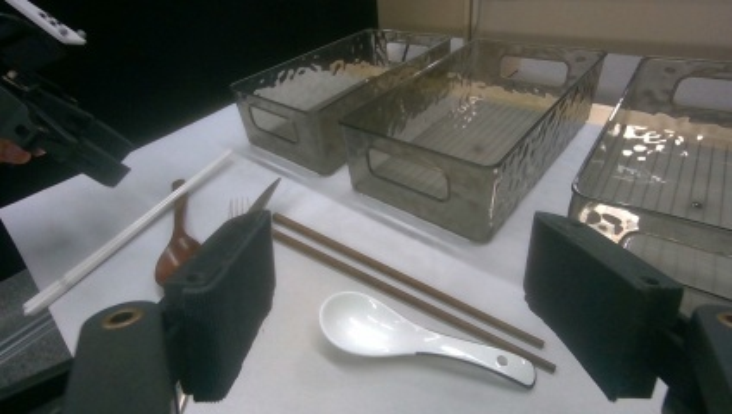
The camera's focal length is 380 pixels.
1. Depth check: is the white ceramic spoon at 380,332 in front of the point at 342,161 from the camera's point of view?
yes
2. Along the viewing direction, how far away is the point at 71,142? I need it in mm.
about 295mm
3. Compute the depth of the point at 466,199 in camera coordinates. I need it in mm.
about 285mm
